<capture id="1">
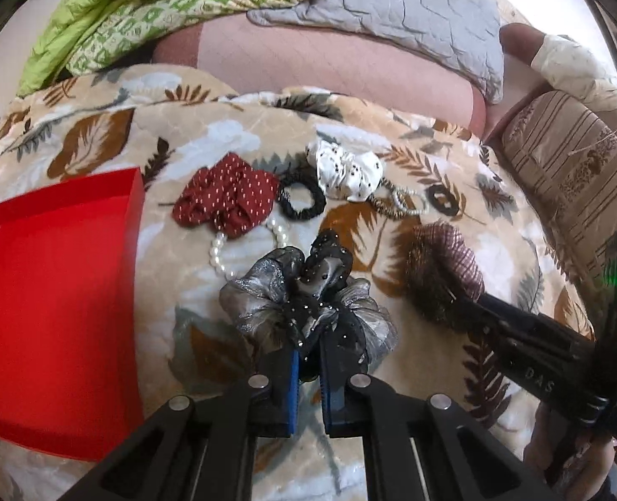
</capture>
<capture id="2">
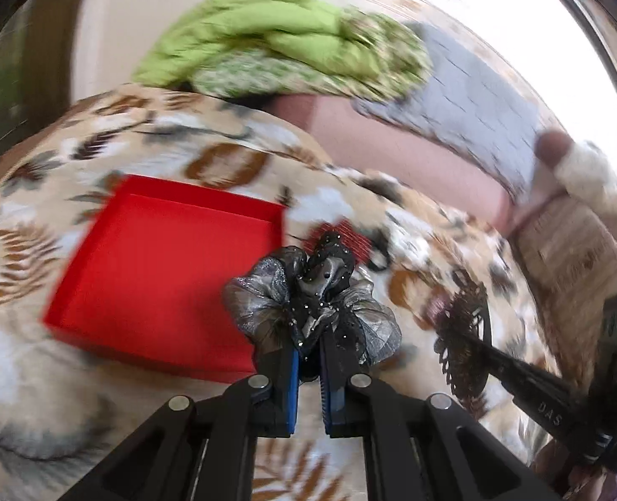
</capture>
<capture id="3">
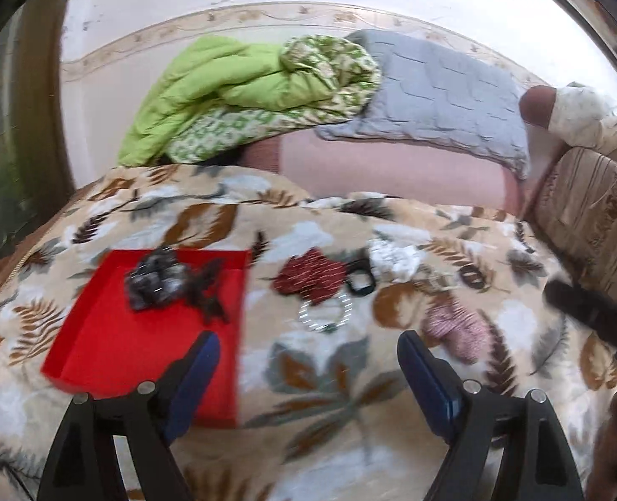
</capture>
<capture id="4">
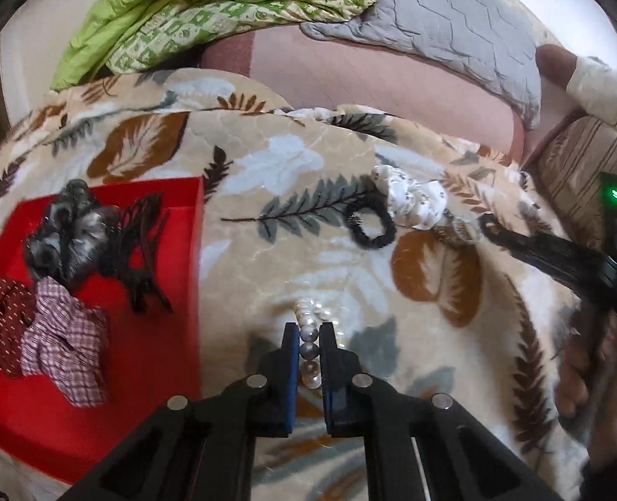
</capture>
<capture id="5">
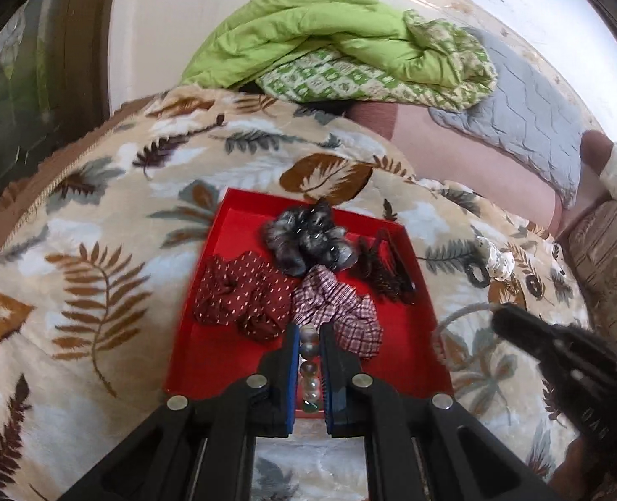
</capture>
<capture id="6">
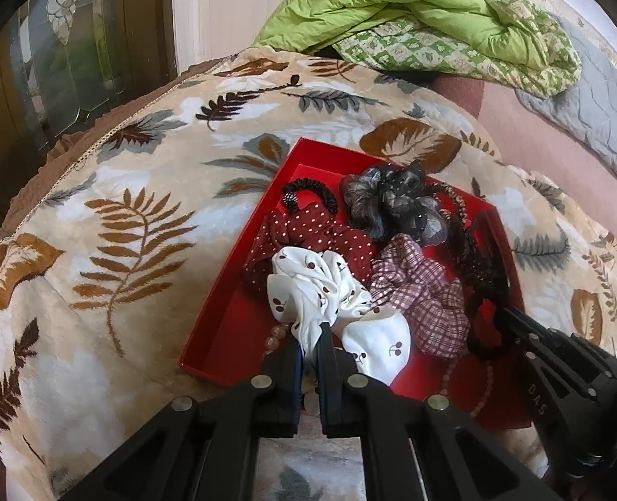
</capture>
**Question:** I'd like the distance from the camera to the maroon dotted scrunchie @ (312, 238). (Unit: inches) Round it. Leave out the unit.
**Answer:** 7

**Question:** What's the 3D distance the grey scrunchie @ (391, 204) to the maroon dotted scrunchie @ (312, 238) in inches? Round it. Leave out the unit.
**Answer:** 3

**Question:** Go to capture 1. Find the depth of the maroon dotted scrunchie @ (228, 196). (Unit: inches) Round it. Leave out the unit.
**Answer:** 8

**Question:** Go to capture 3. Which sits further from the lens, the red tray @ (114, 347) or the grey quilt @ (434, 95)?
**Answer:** grey quilt

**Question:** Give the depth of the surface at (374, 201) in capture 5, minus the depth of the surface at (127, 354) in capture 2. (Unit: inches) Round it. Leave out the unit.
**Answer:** 9

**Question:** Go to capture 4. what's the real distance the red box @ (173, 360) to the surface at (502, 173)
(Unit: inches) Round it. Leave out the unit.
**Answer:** 26

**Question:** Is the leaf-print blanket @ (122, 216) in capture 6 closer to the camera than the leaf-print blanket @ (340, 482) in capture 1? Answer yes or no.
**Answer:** No.

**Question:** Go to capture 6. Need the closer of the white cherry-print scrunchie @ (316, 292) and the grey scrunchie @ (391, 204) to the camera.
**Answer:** white cherry-print scrunchie

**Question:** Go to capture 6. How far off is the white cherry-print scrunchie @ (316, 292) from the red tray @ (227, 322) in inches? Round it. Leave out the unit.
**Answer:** 3

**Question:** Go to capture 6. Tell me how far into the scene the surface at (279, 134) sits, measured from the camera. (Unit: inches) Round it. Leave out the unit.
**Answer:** 13

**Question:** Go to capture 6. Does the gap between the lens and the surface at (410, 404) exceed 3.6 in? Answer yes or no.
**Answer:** No.

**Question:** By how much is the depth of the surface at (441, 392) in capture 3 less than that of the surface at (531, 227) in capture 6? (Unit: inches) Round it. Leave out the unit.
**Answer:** 9

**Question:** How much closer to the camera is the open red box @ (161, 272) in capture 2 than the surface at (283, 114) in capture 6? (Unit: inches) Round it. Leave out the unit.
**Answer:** 4

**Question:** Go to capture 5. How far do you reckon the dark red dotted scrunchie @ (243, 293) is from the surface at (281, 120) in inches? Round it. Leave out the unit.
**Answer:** 17

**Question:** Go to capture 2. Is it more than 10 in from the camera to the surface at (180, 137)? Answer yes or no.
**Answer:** Yes.

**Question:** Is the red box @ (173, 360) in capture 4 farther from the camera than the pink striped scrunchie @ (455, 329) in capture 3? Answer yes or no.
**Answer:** No.

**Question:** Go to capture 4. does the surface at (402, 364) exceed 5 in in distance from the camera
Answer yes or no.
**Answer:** Yes.

